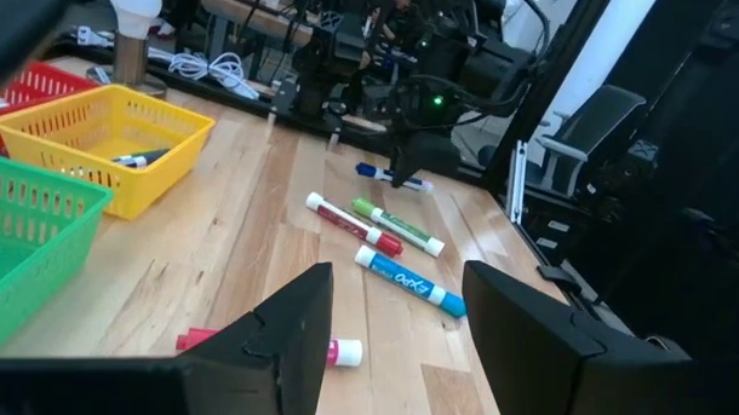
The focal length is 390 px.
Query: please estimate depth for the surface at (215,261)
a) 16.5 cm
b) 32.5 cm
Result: b
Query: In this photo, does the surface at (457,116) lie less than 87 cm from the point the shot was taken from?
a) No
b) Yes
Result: b
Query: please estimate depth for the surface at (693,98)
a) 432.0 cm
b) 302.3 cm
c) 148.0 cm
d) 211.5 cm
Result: d
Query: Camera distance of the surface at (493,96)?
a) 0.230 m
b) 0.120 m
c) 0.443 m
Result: c
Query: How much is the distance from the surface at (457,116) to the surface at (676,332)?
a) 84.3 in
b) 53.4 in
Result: a
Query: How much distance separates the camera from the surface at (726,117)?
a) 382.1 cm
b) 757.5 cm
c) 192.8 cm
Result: c
